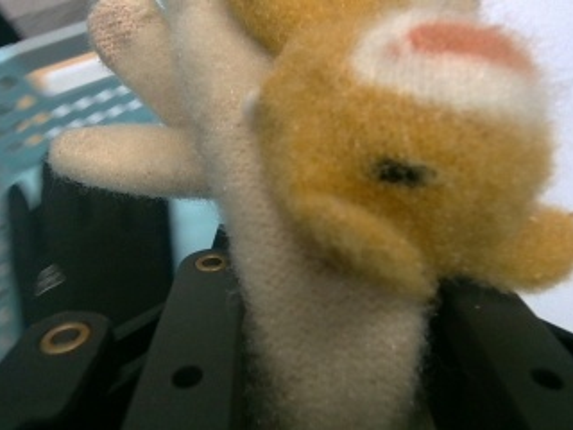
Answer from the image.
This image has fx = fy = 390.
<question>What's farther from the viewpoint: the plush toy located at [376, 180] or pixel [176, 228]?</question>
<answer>pixel [176, 228]</answer>
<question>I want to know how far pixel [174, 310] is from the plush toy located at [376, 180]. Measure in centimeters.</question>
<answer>4 cm</answer>
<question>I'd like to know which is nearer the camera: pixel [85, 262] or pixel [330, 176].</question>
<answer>pixel [330, 176]</answer>
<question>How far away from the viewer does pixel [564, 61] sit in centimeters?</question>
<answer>29 cm</answer>
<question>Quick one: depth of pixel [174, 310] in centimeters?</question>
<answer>7 cm</answer>
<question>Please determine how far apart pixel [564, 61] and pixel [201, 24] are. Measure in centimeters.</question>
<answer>31 cm</answer>
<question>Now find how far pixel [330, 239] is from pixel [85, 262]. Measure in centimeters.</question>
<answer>20 cm</answer>
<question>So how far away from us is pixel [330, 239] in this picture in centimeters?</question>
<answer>7 cm</answer>
